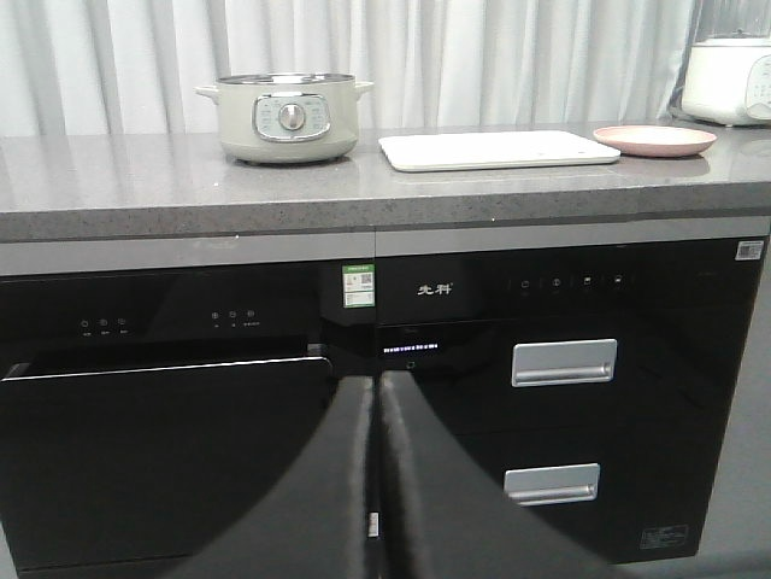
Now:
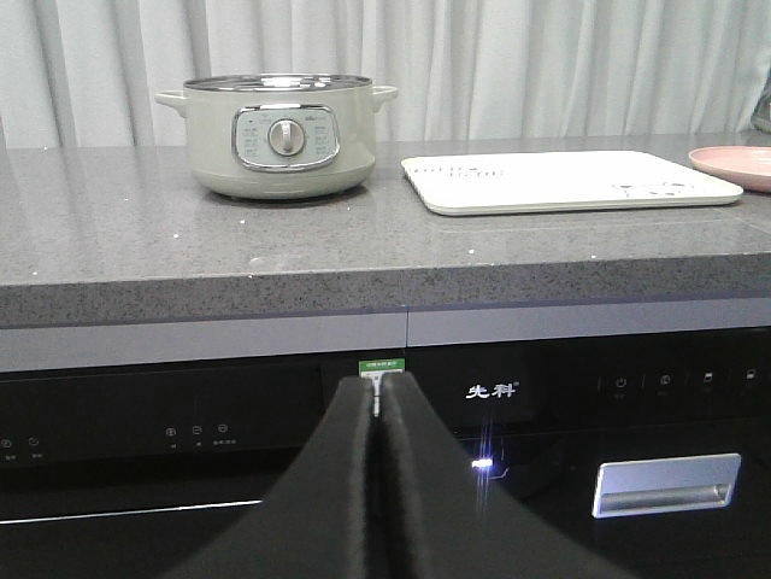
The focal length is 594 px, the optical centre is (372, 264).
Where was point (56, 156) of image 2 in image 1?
[108, 140]
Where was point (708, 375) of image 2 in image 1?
[587, 279]
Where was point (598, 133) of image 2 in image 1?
[543, 121]
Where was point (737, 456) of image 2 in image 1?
[614, 341]
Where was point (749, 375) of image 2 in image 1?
[617, 280]
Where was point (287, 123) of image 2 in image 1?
[292, 106]
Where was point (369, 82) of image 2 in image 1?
[352, 78]
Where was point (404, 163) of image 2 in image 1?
[380, 140]
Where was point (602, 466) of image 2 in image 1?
[516, 346]
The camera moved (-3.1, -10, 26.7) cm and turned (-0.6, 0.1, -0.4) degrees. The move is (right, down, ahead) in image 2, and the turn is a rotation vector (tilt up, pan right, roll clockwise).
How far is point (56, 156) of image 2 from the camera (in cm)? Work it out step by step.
Same point in image 1: (108, 140)
Lens distortion: small
Without the rotation = (108, 140) rotated by (0.6, -0.1, 0.4) degrees = (107, 132)
Parallax in x = 107 - 56 = 51 px
Pixels from centre = 107 - 372 = -265 px
Depth = (focal length * move right - pixels from centre * move ahead) / parallax = (594 * (-3.1) - (-265) * 26.7) / 51 = (-1841.4 - (-7075.5)) / 51 = 5234.1 / 51 = 102.6 cm
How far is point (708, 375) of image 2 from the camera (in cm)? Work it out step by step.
Same point in image 1: (587, 279)
Lens distortion: small
Without the rotation = (587, 279) rotated by (0.6, -0.1, 0.4) degrees = (586, 274)
Parallax in x = 586 - 708 = -122 px
Pixels from centre = 586 - 372 = 214 px
Depth = (focal length * move right - pixels from centre * move ahead) / parallax = (594 * (-3.1) - 214 * 26.7) / (-122) = (-1841.4 - 5713.8) / (-122) = -7555.2 / (-122) = 61.9 cm
